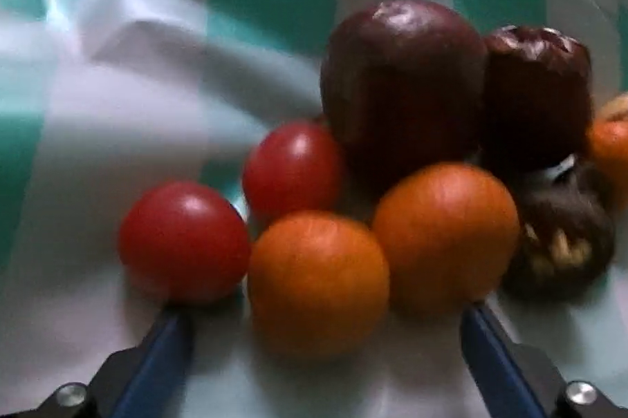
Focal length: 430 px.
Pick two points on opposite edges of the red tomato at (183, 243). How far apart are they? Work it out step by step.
Physical span ~ 3.4 cm
Edges: (182, 303), (186, 180)
Span in pixels = sqrt((186 - 182)**2 + (303 - 180)**2) = 123 px
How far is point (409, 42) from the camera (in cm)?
12.5
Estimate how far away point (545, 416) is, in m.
0.066
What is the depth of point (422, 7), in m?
0.129
